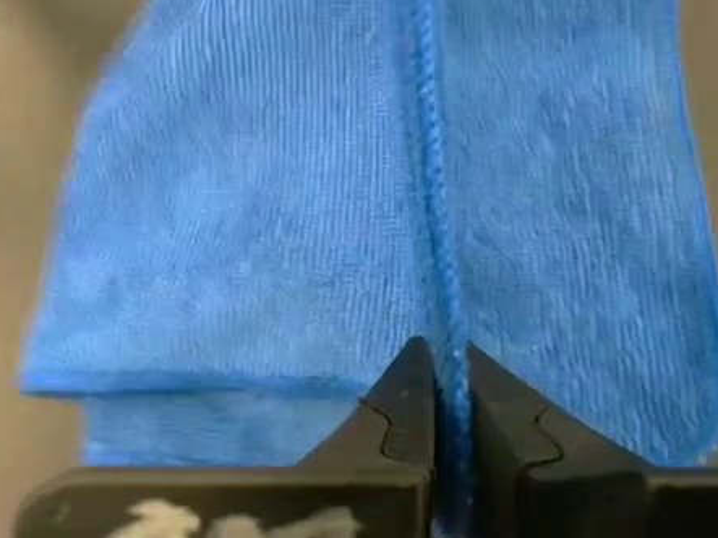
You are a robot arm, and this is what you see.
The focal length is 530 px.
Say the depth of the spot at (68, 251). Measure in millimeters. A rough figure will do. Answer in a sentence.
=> That's 148 mm.
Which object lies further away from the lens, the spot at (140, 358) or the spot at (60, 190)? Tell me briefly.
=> the spot at (60, 190)
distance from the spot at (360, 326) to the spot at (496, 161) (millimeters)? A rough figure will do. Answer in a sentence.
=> I get 54 mm.
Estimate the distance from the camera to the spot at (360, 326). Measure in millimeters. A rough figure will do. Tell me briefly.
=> Roughly 128 mm from the viewpoint.
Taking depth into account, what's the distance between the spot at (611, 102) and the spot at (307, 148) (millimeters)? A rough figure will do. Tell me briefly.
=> Roughly 80 mm in a straight line.
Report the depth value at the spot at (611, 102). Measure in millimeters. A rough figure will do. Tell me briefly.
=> Estimated at 130 mm.
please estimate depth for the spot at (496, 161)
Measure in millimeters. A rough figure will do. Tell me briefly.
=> 132 mm.
